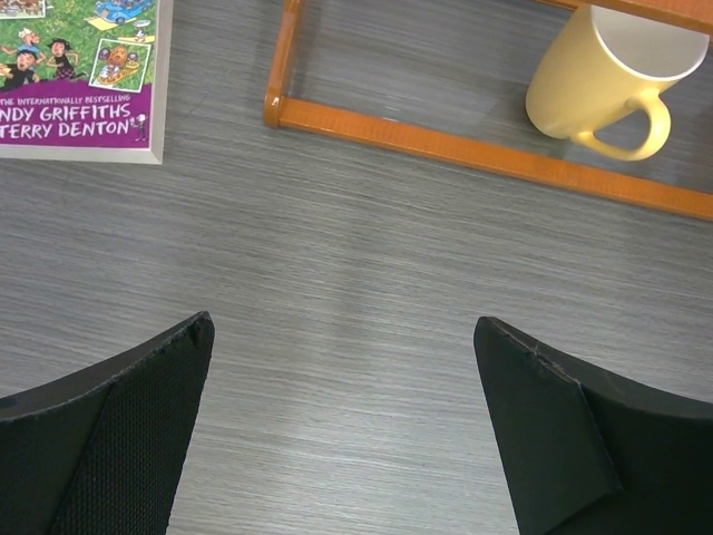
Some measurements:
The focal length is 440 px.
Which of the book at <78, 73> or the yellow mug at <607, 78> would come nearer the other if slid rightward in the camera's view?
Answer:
the book
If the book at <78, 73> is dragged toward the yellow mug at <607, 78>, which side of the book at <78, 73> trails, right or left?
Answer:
left
